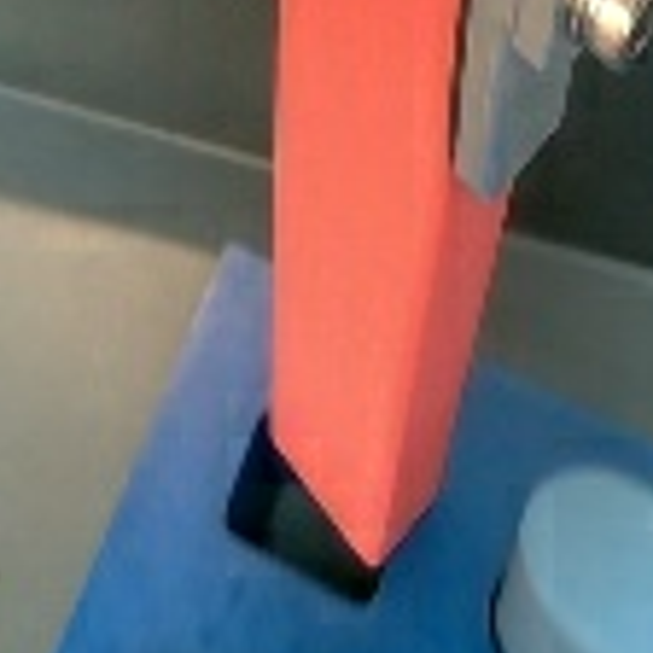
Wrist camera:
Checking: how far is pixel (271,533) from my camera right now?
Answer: 11.2 inches
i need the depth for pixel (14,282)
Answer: 12.8 inches
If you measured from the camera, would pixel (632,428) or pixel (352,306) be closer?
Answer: Pixel (352,306)
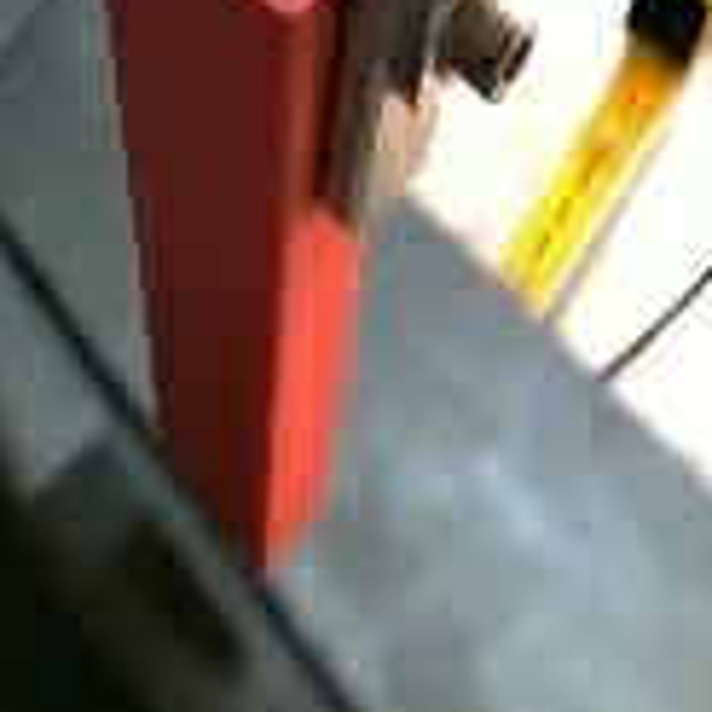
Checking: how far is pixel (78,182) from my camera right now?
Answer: 18.6 inches
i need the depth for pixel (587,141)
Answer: 21.8 inches
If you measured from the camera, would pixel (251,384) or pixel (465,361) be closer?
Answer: Pixel (251,384)
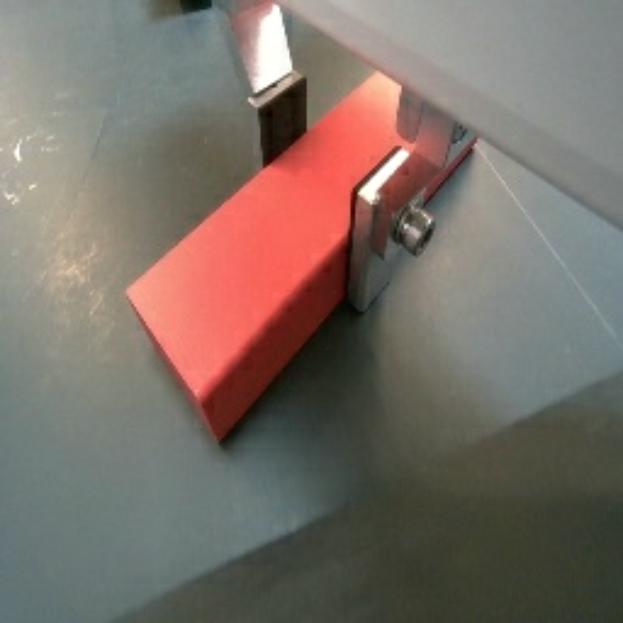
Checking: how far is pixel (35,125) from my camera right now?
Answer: 7.7 inches
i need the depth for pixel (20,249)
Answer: 6.2 inches
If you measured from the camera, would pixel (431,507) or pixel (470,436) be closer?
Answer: Pixel (431,507)
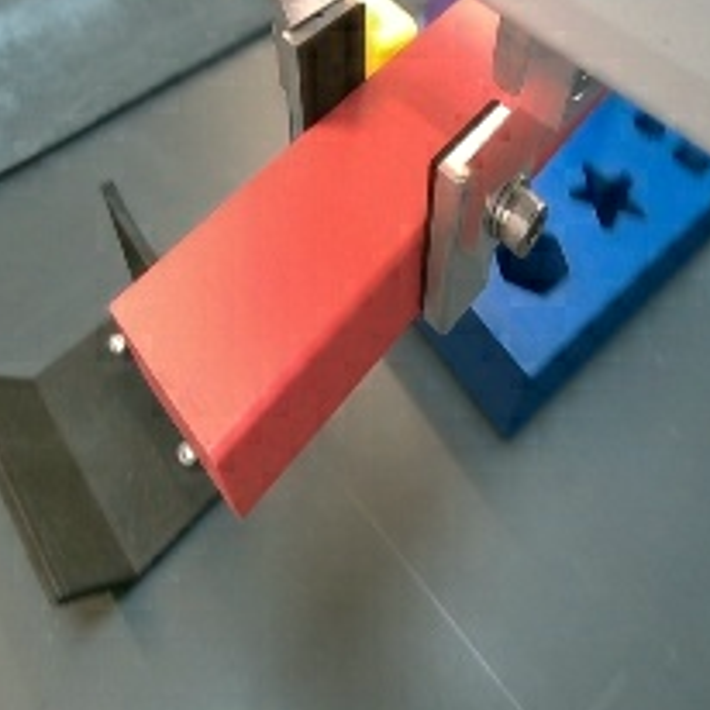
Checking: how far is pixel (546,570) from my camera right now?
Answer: 10.7 inches
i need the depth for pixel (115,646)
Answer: 10.0 inches
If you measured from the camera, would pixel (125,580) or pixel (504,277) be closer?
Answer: Pixel (125,580)
